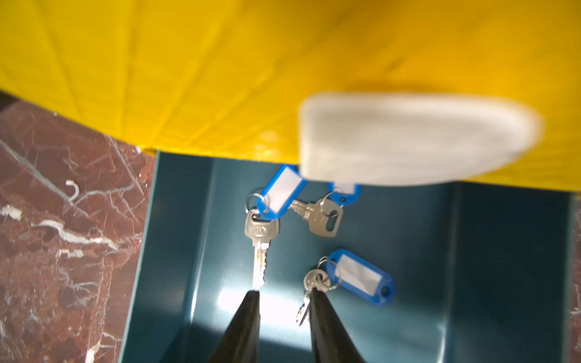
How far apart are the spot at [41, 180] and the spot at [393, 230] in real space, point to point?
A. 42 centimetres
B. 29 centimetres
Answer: A.
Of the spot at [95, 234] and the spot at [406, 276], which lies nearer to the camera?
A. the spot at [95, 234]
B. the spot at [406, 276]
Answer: B.
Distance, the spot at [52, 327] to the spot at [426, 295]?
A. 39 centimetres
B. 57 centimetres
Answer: A.
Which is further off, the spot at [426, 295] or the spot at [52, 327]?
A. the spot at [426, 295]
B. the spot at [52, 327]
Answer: B.
